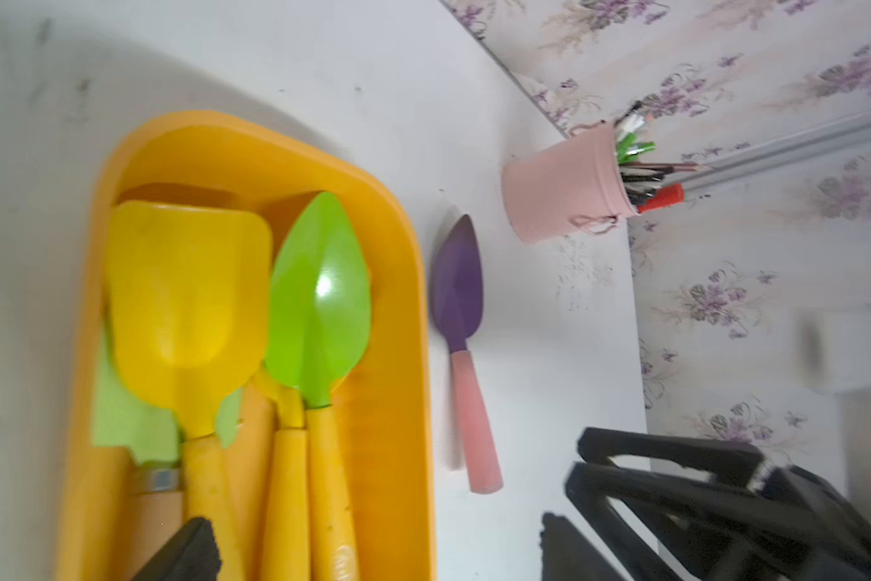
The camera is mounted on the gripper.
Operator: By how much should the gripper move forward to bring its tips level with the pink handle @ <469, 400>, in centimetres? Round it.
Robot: around 21 centimetres
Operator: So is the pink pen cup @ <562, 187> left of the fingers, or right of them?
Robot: right
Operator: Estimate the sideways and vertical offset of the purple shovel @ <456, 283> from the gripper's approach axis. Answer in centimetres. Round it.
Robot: right: 6 centimetres and down: 7 centimetres
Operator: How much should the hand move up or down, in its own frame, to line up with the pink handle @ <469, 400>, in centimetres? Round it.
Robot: down: 14 centimetres
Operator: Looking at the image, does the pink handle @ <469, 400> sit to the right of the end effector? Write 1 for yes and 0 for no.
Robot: 1
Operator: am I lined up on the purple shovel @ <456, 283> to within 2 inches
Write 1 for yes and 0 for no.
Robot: 0
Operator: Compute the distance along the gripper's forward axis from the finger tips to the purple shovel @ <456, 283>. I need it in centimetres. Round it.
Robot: around 28 centimetres
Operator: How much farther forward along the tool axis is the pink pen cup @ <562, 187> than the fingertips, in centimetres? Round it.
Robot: around 37 centimetres
